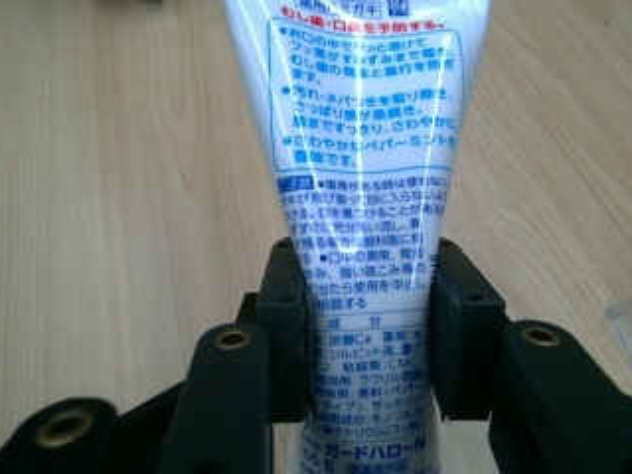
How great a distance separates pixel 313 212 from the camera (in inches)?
3.12

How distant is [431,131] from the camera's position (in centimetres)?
7.9

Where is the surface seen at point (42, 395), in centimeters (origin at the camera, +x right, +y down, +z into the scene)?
(-10.8, 6.3, 17.1)

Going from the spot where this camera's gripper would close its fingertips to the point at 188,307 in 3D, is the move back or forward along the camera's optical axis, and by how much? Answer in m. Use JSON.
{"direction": "forward", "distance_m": 0.077}

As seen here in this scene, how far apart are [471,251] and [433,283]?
133 millimetres

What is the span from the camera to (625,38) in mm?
281

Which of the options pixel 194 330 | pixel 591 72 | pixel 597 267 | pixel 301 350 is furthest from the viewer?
pixel 591 72

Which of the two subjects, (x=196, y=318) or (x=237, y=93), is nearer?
(x=196, y=318)

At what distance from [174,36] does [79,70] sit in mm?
58

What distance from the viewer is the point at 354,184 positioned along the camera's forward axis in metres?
0.079

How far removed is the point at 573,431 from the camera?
0.050 metres

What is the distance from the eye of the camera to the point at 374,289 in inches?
3.12

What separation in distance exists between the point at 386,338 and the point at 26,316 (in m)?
0.173

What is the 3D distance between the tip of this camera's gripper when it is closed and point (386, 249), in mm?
33

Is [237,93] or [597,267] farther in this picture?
[237,93]

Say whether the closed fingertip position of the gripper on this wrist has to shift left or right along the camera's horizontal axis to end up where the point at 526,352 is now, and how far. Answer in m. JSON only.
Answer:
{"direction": "right", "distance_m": 0.020}

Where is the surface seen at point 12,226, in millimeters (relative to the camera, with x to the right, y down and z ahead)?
(-142, -5, 203)

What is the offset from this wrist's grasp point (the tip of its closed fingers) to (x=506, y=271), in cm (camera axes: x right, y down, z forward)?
(7.9, 1.0, 8.9)

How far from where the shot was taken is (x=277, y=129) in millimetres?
81

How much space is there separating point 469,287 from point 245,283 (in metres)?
0.132

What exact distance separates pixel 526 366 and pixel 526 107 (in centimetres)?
23.0

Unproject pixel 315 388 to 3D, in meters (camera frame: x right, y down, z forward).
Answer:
(0.000, 0.029, 0.083)

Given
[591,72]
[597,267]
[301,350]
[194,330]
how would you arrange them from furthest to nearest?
[591,72] > [597,267] > [194,330] > [301,350]

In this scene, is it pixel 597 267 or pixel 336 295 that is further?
pixel 597 267

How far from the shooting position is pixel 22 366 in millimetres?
176

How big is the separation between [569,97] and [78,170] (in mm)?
280

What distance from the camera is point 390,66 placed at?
0.261 feet
